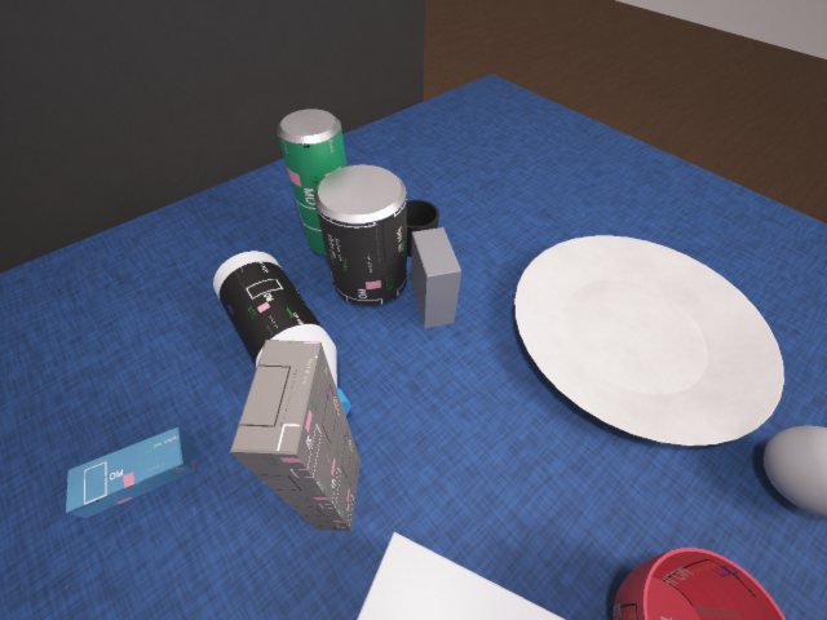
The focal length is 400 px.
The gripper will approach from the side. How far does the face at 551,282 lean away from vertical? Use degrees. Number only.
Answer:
68
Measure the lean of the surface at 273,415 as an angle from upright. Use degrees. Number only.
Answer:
90
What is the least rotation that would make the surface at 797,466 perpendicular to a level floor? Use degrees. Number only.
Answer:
25
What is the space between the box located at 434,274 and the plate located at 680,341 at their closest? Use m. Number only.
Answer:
0.05
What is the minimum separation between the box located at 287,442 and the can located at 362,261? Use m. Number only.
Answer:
0.14
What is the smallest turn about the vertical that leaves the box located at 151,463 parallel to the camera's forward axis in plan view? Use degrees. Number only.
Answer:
64
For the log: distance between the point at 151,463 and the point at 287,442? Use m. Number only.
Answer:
0.20
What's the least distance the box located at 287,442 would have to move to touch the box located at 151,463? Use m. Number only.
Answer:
0.10
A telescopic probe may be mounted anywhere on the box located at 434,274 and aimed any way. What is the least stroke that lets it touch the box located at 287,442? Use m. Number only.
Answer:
0.13
